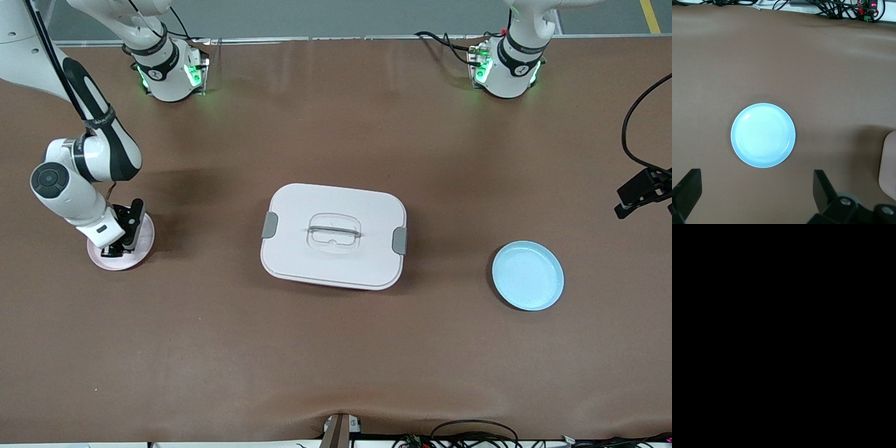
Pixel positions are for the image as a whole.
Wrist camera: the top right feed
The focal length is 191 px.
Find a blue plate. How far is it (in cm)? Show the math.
Pixel: (762, 134)
Endpoints: (730, 135), (795, 135)
Apparent size = 795 - 730 = 65 px
Physical size ≈ 18.7 cm
Distance from the camera = focal length * physical size / apparent size = 191 * 18.7 / 65 = 54.9 cm
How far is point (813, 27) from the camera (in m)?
0.59
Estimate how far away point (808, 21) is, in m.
0.59
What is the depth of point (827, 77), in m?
0.58
